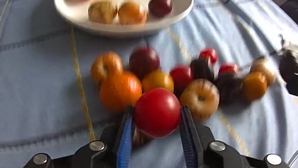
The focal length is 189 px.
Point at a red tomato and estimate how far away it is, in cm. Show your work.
Position in the image: (157, 112)
Endpoints: (157, 88), (157, 137)
Span in pixels = 137 - 88 = 49 px
True span ≈ 3.0 cm
Distance = focal length · true span / span in pixels = 189 · 3.0 / 49 = 11.6 cm
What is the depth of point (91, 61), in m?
0.247
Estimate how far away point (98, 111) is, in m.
0.205
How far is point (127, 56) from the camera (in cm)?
26.1
